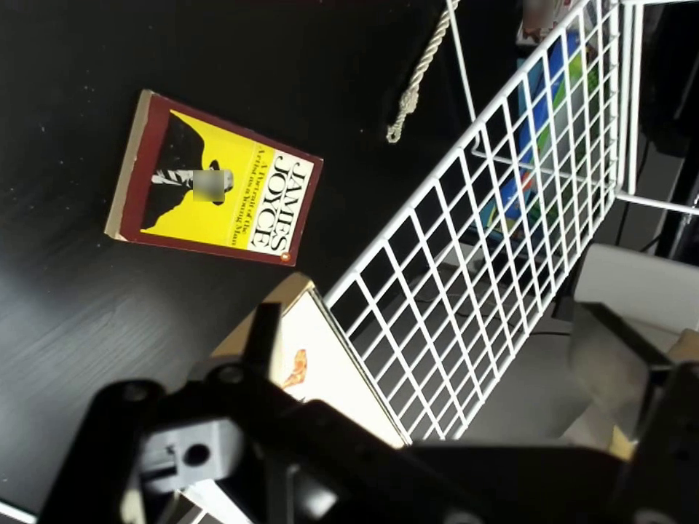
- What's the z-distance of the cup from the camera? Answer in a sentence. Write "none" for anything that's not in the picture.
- none
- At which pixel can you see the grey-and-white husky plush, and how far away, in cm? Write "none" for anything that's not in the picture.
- none
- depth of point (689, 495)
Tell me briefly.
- Roughly 7.5 cm from the viewpoint.
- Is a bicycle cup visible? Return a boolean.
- false
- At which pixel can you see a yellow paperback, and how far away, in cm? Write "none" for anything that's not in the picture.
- (218, 190), 42.5 cm
